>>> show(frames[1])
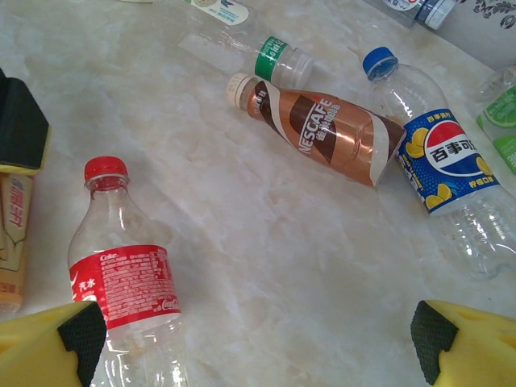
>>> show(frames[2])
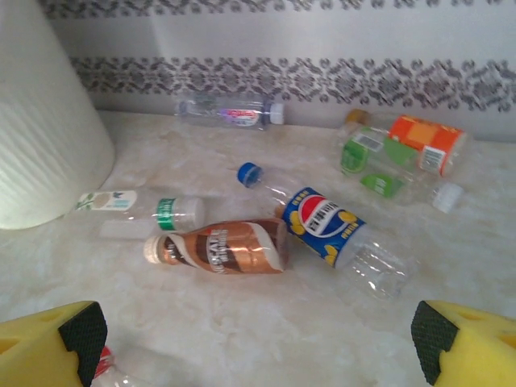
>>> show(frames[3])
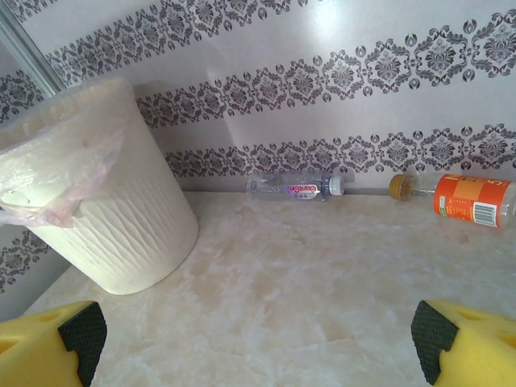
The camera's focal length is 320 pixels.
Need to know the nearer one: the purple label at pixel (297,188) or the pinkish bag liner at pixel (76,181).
pinkish bag liner
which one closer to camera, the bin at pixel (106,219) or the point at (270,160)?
bin at pixel (106,219)
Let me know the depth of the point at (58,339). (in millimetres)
73
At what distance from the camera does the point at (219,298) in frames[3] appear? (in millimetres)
480
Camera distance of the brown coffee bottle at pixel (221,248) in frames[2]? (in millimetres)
321
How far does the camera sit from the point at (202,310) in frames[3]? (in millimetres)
474
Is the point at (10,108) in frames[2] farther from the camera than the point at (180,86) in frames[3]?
no
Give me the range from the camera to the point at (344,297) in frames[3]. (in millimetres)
407
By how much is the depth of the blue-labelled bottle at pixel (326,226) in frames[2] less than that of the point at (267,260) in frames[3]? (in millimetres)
188
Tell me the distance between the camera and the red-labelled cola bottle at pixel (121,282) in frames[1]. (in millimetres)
186
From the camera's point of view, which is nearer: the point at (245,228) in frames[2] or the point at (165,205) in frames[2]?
point at (245,228) in frames[2]
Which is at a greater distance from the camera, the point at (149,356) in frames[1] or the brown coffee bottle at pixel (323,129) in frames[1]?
brown coffee bottle at pixel (323,129) in frames[1]
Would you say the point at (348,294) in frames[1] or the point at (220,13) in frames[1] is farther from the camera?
point at (220,13) in frames[1]
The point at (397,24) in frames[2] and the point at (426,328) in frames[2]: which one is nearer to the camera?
point at (426,328) in frames[2]
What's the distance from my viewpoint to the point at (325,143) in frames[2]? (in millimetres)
481
